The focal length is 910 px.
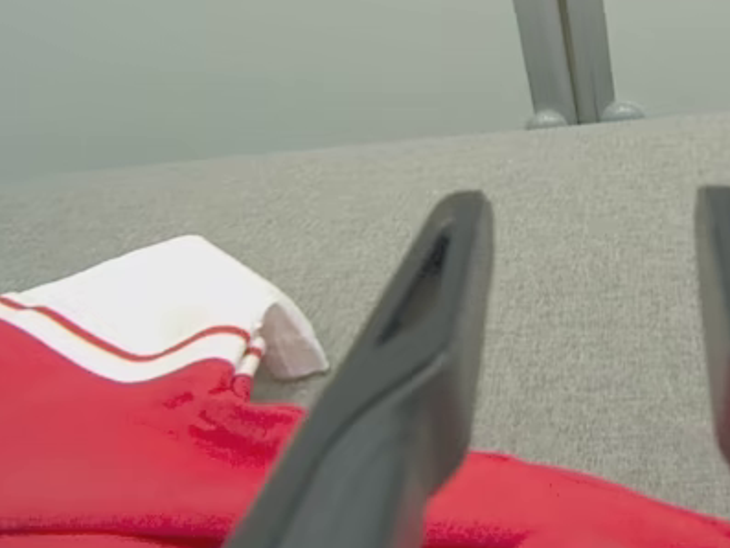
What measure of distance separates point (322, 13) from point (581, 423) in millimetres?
574

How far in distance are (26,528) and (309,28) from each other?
59.8 cm

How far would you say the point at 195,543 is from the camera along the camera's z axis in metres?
0.248

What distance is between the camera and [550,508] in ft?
0.747

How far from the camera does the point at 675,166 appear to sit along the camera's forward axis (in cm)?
40.3

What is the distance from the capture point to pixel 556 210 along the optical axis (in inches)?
15.41

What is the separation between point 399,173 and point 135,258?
132mm

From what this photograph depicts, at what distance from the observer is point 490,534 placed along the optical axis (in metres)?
0.227

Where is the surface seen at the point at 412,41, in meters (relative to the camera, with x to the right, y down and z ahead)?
(0.040, -0.198, 0.774)

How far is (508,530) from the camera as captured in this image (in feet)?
0.739

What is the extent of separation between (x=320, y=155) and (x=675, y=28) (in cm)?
35.8

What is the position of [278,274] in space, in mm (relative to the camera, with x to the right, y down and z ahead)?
(-35, 0, 403)

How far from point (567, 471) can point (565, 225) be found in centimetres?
15.1

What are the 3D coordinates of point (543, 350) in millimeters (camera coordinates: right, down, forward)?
(62, 27, 317)

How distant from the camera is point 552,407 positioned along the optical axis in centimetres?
29.6

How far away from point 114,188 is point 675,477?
37.4cm

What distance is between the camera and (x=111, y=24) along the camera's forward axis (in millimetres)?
842

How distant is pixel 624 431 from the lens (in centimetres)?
27.9
